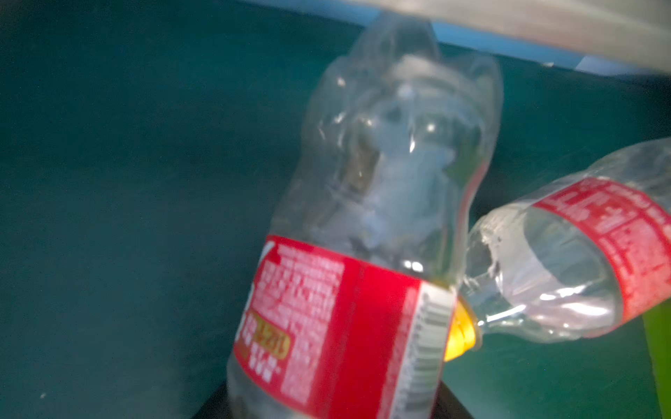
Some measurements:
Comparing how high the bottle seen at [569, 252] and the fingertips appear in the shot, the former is higher.
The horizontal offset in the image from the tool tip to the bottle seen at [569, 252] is 9.1 centimeters right.
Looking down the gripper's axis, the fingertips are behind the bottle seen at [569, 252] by 1.2 centimeters.
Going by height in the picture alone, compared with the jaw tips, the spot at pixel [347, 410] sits lower.
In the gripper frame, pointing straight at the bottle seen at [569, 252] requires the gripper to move up.
